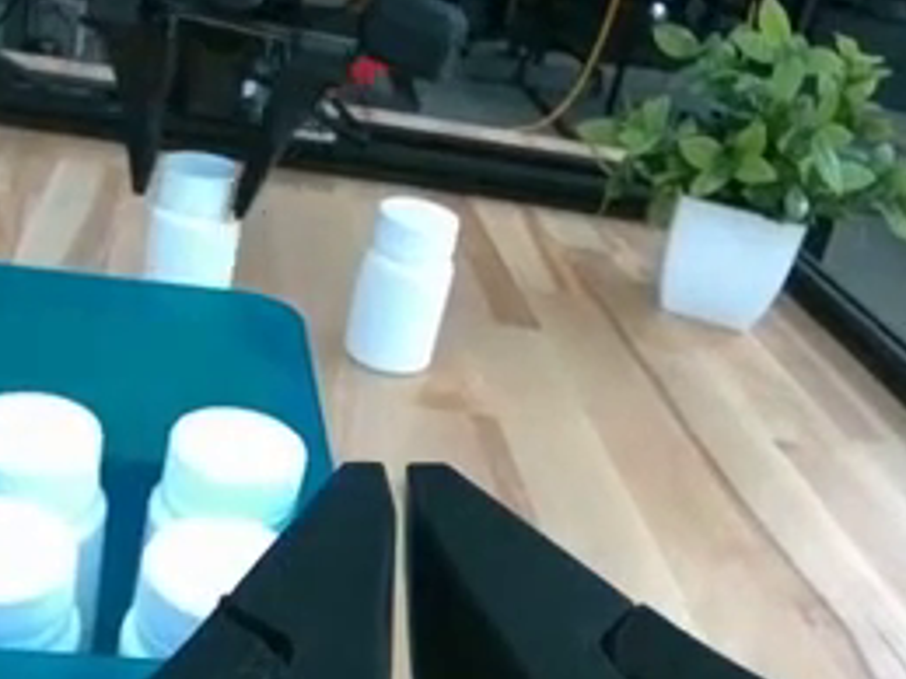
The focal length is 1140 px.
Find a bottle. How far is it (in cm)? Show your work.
Location: (400, 299)
Endpoints: (384, 368), (421, 201)
Size in pixels = √((421 − 384)² + (368 − 201)²) = 171 px
True size ≈ 7.4 cm
Distance from the camera = focal length × true size ÷ size in pixels = 1140 × 7.4 ÷ 171 = 49.3 cm
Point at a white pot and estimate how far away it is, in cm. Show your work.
Location: (725, 260)
Endpoints: (666, 252), (785, 282)
Size in pixels = √((785 − 666)² + (282 − 252)²) = 123 px
True size ≈ 6.2 cm
Distance from the camera = focal length × true size ÷ size in pixels = 1140 × 6.2 ÷ 123 = 57.5 cm
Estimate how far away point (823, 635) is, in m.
0.383
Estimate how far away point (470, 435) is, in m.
0.462
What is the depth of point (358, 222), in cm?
66.5
